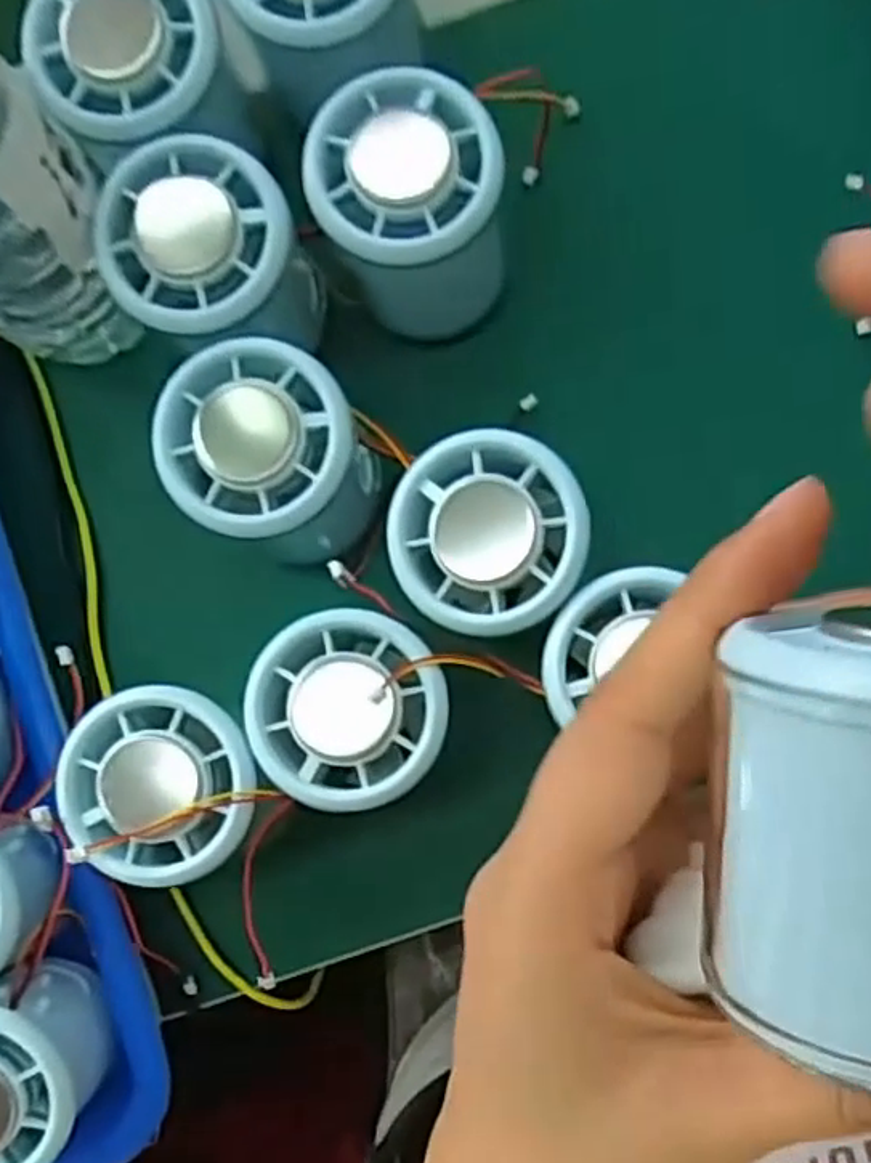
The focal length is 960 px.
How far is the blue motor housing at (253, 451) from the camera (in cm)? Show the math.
Edges: (153, 464), (379, 464)
True span ≈ 7.2 cm
Apparent span = 379 − 153 = 226 px
Distance = focal length × true span ÷ apparent span = 960 × 7.2 ÷ 226 = 30.6 cm
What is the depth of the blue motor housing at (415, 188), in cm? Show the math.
Edges: (405, 67), (405, 339)
True span ≈ 8.6 cm
Apparent span = 339 − 67 = 272 px
Distance = focal length × true span ÷ apparent span = 960 × 8.6 ÷ 272 = 30.4 cm
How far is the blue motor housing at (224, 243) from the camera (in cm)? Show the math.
Edges: (99, 269), (318, 269)
True span ≈ 6.9 cm
Apparent span = 318 − 99 = 219 px
Distance = focal length × true span ÷ apparent span = 960 × 6.9 ÷ 219 = 30.2 cm
